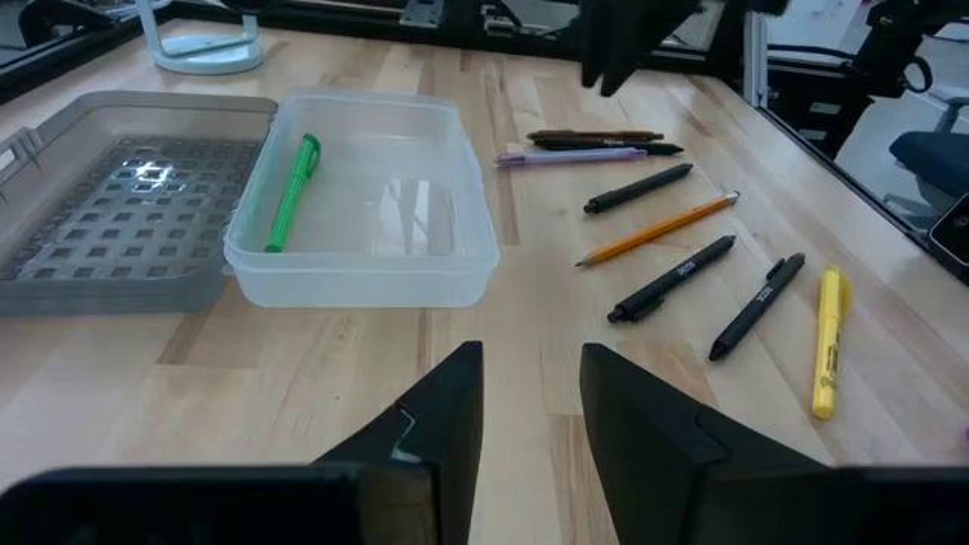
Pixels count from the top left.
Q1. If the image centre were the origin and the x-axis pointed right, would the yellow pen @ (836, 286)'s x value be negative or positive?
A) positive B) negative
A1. A) positive

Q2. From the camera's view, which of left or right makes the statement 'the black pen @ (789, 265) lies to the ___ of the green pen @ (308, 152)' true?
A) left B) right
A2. B) right

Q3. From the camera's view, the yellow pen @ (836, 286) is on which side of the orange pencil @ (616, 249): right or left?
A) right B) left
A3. A) right

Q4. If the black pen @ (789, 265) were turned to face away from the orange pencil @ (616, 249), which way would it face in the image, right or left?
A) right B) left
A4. A) right

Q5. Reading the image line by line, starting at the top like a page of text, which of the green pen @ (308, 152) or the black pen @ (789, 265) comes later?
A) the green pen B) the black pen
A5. B) the black pen

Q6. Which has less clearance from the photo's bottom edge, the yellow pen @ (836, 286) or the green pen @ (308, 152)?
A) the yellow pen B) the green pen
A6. A) the yellow pen

